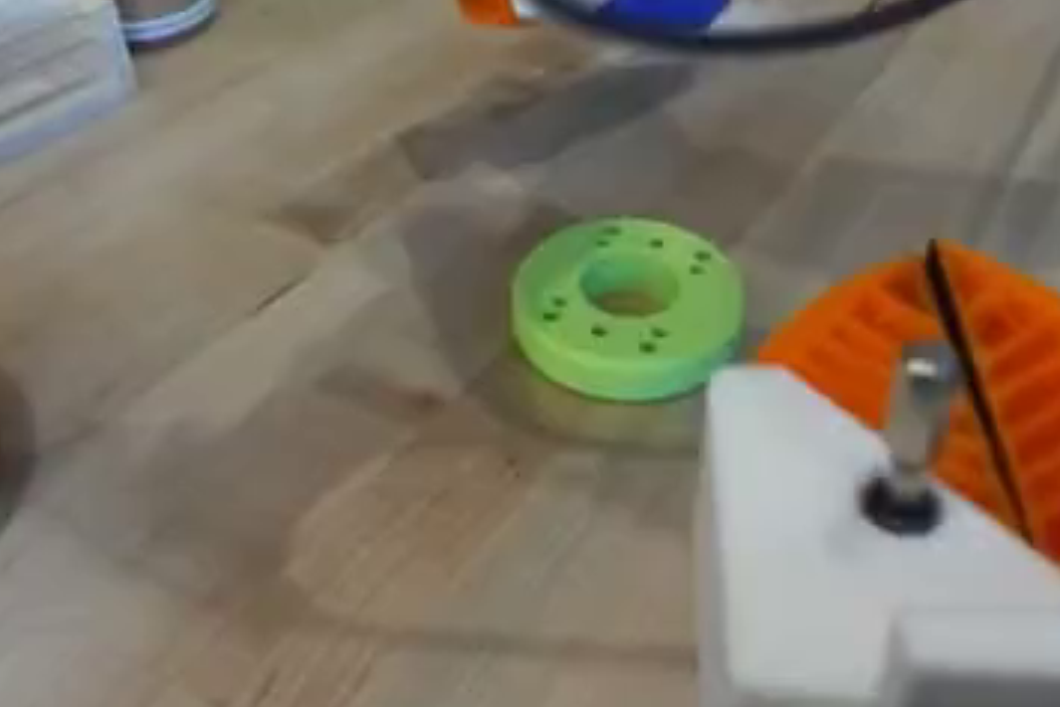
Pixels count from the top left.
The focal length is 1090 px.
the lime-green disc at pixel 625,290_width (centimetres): 8
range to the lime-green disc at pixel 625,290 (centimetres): 43
